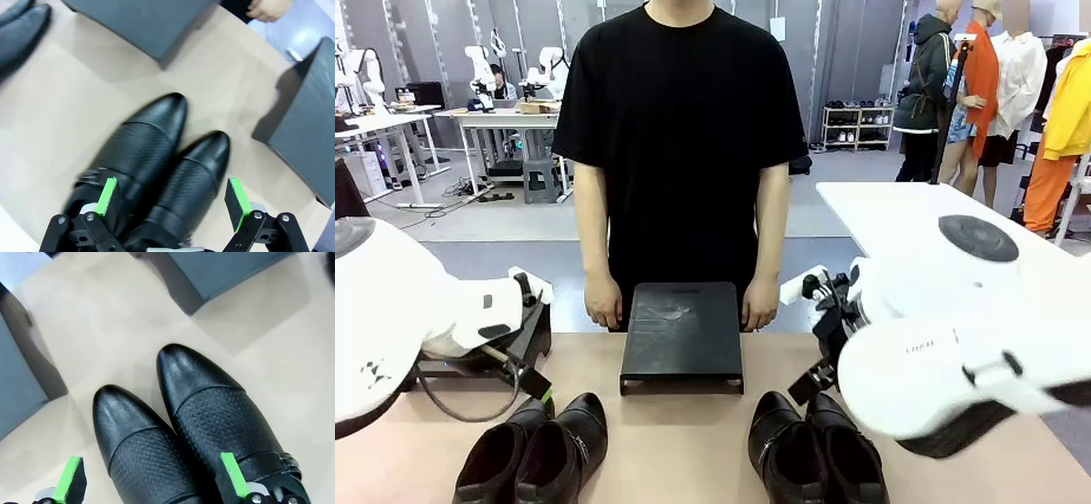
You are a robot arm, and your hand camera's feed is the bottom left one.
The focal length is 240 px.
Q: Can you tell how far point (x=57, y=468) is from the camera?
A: I'd say 253 millimeters.
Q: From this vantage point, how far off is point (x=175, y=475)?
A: 186 millimeters from the camera.
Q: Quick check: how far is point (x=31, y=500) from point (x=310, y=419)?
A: They're about 367 millimeters apart.
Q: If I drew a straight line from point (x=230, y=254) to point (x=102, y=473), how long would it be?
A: ~280 millimeters
